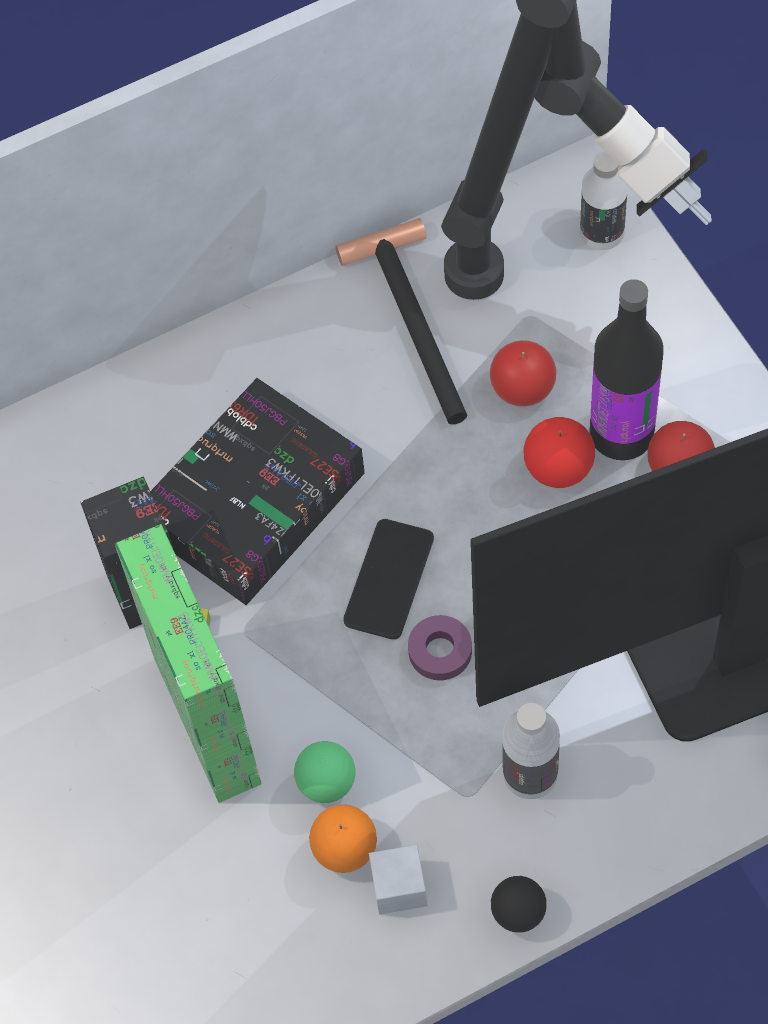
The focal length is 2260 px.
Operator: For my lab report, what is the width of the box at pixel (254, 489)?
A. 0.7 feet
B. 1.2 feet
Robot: A
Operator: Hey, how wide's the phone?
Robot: 0.2 feet
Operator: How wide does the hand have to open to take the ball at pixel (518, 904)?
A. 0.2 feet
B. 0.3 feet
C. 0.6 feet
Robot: A
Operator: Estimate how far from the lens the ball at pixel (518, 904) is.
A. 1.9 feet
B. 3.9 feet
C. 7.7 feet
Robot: C
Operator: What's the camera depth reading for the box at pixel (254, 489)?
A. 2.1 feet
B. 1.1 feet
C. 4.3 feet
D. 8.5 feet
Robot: D
